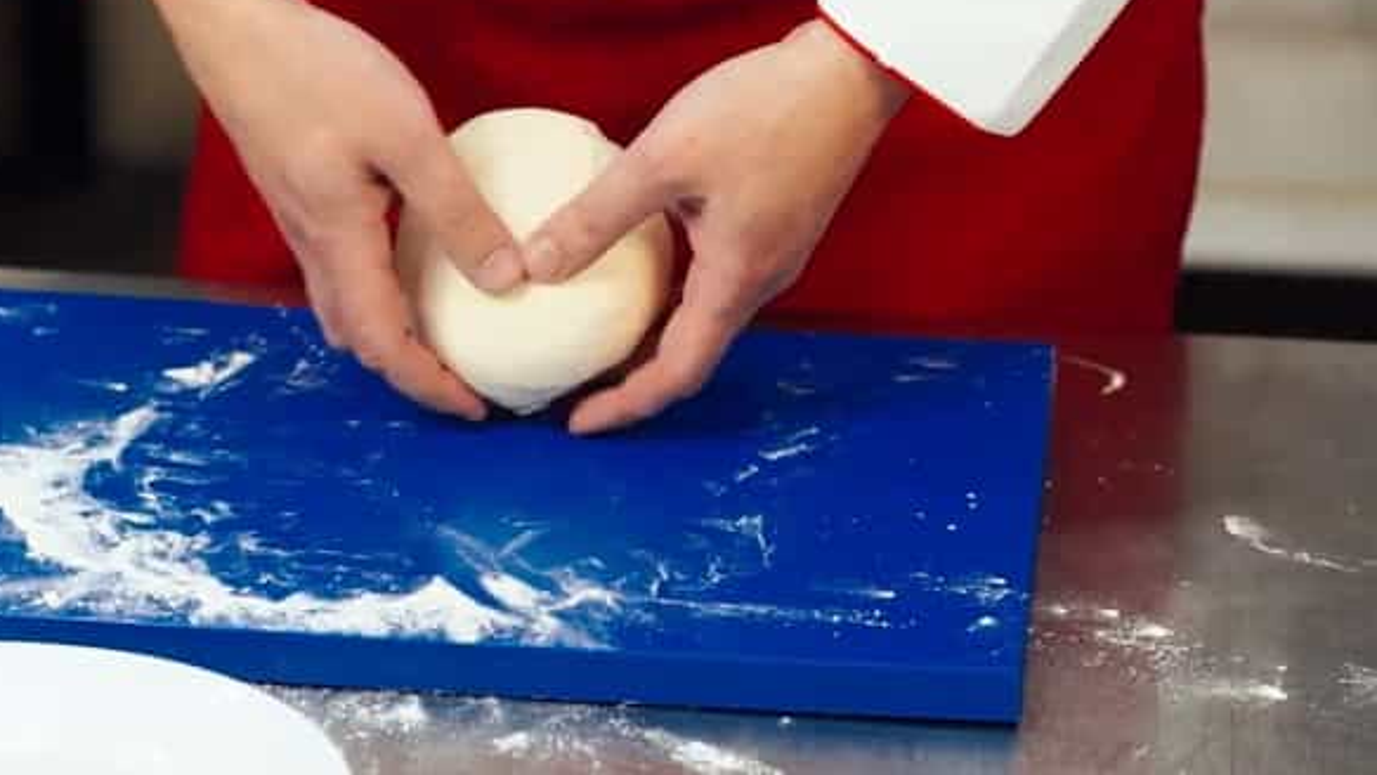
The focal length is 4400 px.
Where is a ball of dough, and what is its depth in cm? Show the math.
Pixel: (534, 315)
Opposite edges: (534, 109), (534, 409)
Size in pixels = 409 - 109 = 300 px
Real size: about 12.5 cm
Distance from the camera = focal length * real size / size in pixels = 4400 * 12.5 / 300 = 183.3 cm
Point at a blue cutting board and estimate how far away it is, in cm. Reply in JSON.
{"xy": [372, 518], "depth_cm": 172.4}
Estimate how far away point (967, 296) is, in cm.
203.1
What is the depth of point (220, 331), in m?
1.900
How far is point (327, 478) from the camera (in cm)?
176.0
